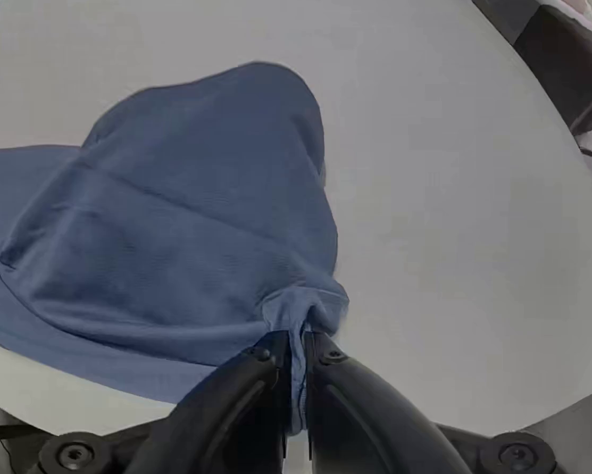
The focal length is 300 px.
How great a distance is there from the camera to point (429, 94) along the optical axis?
0.809 ft

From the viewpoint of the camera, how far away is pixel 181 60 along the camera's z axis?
0.757 ft

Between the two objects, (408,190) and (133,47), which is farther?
(133,47)

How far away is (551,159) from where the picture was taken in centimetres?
23.9

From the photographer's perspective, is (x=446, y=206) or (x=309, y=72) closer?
(x=446, y=206)

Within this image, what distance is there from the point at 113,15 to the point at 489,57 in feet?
1.70

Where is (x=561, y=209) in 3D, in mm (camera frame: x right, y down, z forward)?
(252, -18, 213)

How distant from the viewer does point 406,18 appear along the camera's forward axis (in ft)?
1.06

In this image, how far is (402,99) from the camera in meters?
0.24

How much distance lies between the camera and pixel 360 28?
0.29 meters

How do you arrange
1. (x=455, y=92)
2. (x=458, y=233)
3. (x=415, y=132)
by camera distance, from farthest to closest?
(x=455, y=92) → (x=415, y=132) → (x=458, y=233)

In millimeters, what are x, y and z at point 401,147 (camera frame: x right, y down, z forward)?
(80, -67, 214)

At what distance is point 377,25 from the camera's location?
0.30 meters

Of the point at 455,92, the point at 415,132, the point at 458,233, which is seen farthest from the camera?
the point at 455,92

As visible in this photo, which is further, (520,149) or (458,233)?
(520,149)

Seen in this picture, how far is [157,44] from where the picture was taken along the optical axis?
24.2 cm

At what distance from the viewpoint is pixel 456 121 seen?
0.23 m

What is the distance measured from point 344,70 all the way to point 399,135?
86 millimetres

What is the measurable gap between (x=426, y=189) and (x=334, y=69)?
14.0 cm

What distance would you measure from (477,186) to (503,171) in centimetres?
4.3

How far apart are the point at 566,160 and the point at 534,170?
8.2 centimetres

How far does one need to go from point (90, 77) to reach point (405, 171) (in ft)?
0.96

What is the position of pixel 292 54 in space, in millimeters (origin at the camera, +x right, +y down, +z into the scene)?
(-5, -170, 248)
